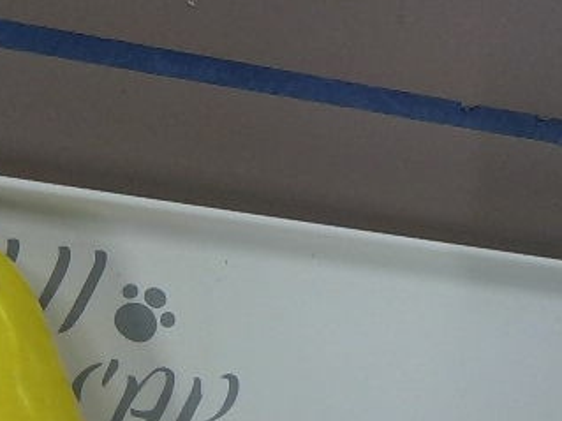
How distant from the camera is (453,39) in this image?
0.309 m

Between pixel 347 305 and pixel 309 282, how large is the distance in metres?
0.016

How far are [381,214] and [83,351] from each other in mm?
113

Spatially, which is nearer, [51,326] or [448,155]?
[51,326]

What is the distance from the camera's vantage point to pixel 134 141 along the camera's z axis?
29.2 cm

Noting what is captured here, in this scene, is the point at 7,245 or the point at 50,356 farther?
the point at 7,245

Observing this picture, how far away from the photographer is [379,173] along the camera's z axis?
30.3 centimetres

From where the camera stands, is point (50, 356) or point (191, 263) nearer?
point (50, 356)

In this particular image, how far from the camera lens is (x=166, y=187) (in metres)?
0.293

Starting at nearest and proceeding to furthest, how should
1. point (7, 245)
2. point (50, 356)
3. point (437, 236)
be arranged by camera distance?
1. point (50, 356)
2. point (7, 245)
3. point (437, 236)

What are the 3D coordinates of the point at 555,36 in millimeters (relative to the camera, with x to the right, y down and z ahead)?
(109, -69, 314)

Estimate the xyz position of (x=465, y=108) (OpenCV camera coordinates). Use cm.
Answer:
(7.1, -3.9, 30.8)

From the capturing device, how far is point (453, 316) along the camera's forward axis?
302 mm

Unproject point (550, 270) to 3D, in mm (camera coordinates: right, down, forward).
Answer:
(100, 22, 300)

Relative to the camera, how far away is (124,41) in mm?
293

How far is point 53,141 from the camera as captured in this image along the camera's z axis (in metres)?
0.289

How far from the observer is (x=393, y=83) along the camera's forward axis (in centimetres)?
30.5

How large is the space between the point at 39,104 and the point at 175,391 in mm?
109

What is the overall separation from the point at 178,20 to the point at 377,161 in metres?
0.089

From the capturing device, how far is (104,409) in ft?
0.935

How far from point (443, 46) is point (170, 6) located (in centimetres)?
10.4

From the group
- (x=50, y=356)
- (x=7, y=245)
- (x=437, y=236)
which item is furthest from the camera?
(x=437, y=236)

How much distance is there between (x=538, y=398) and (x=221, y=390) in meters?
0.116
